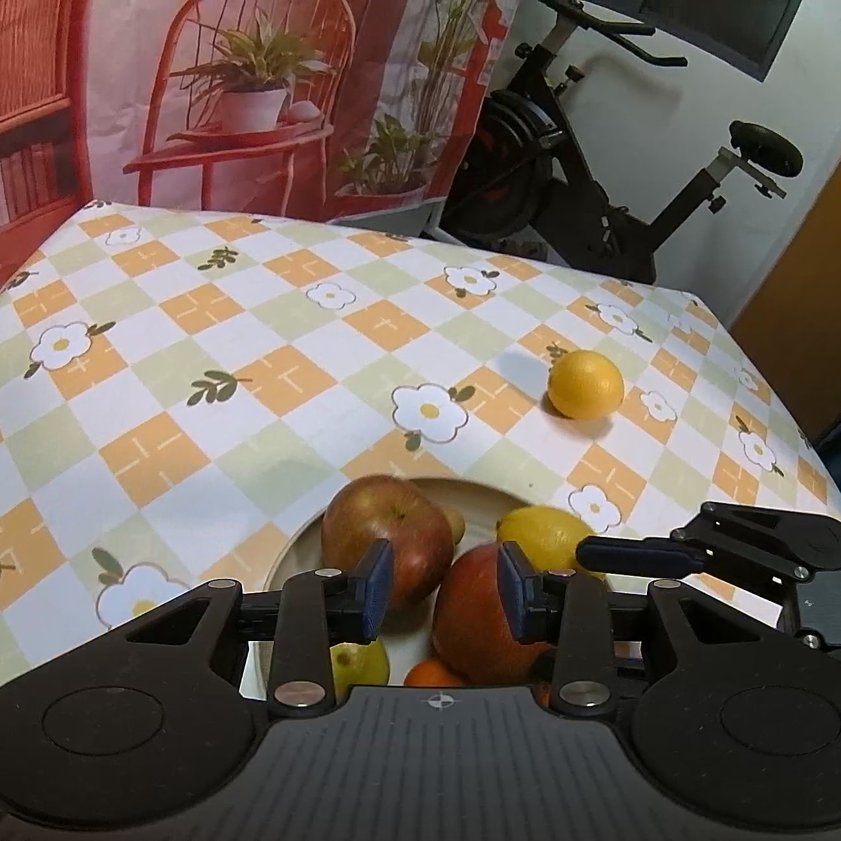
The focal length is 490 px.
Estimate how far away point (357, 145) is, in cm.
92.3
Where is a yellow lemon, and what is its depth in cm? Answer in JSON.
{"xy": [586, 383], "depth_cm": 34.6}
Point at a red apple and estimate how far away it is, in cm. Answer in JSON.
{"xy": [374, 506], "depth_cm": 20.9}
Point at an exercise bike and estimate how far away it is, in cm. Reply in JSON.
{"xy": [507, 188], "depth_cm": 128.2}
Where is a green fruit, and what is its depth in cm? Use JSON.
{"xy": [356, 664], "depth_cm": 17.1}
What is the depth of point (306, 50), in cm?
63.7
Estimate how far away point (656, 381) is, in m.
0.456
